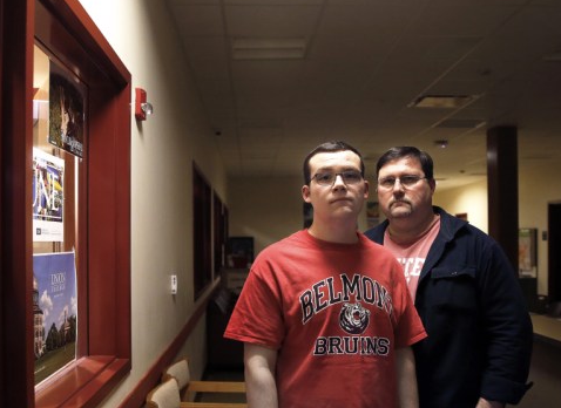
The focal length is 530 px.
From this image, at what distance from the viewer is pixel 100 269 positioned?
191 cm

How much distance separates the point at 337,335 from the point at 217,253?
6.94 meters

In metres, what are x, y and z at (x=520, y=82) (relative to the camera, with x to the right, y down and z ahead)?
(2.26, -1.14, 5.47)

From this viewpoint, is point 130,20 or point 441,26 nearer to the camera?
point 130,20

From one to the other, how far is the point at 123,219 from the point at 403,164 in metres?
1.01

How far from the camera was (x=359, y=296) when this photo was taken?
1.43 metres

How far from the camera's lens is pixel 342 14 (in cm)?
365

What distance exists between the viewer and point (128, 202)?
2000 millimetres

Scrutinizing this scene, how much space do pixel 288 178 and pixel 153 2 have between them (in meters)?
10.5

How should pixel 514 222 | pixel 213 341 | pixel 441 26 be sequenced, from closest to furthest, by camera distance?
pixel 441 26, pixel 213 341, pixel 514 222

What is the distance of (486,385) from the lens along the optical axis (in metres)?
1.66

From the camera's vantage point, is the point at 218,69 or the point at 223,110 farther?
the point at 223,110

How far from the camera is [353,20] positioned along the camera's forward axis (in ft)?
12.3

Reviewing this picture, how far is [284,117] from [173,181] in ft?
11.0

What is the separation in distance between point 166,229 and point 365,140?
5697 mm

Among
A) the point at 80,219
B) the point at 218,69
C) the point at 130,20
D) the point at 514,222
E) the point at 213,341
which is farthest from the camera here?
the point at 514,222

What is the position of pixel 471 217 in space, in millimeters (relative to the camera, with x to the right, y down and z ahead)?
(4998, 392, 14782)

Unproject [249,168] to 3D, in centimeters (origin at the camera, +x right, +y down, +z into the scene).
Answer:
(-68, -74, 1130)

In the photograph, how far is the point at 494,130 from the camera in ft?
24.9

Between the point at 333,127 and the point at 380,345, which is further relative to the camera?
the point at 333,127

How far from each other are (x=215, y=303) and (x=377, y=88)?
284 centimetres

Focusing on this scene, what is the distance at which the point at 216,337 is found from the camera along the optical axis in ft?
19.2

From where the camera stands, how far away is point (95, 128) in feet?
6.53
